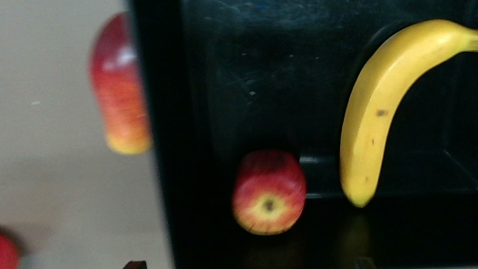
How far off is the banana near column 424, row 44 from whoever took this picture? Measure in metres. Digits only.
0.273
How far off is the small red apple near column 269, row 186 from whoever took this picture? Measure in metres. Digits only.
0.293
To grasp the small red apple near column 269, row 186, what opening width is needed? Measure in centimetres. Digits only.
6.1
